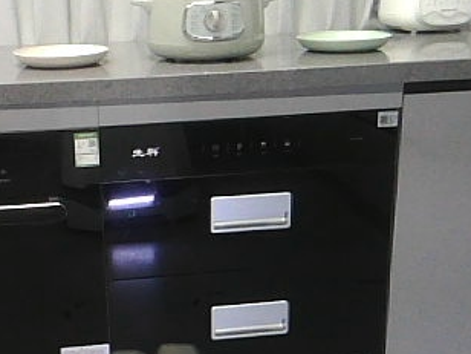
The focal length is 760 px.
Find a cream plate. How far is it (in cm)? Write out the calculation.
Location: (46, 55)
Endpoints: (17, 56), (103, 56)
Apparent size = 103 − 17 = 86 px
Physical size ≈ 17.1 cm
Depth = focal length × physical size ÷ apparent size = 760 × 17.1 ÷ 86 = 151.1 cm
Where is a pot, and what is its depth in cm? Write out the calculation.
Location: (194, 26)
Endpoints: (148, 27), (264, 23)
Apparent size = √((264 − 148)² + (27 − 23)²) = 116 px
Physical size ≈ 23.4 cm
Depth = focal length × physical size ÷ apparent size = 760 × 23.4 ÷ 116 = 153.3 cm
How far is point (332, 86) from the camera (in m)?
1.44
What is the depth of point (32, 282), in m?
1.49
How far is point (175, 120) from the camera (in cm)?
142.4
